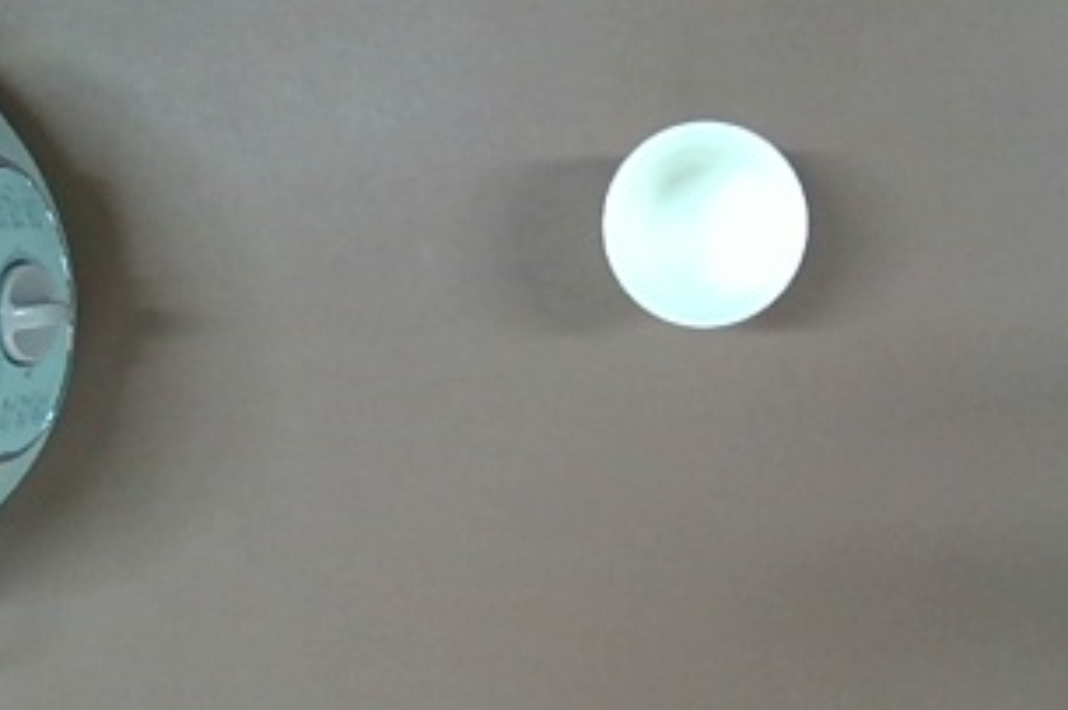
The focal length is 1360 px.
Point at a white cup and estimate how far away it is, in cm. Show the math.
Location: (702, 208)
Opposite edges: (604, 225), (807, 225)
Span in pixels = 807 − 604 = 203 px
Actual span ≈ 7.6 cm
Distance from the camera = focal length × actual span ÷ span in pixels = 1360 × 7.6 ÷ 203 = 50.9 cm
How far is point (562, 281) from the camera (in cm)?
59.9
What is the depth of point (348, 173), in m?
0.596
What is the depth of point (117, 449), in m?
0.618
